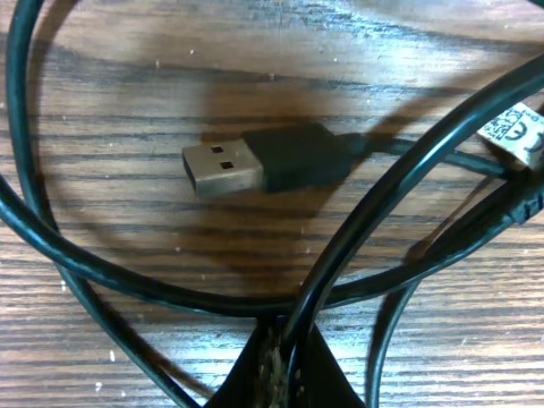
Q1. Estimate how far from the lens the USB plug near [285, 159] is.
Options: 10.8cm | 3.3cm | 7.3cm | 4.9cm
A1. 7.3cm

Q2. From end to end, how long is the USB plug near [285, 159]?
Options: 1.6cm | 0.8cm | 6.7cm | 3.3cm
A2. 3.3cm

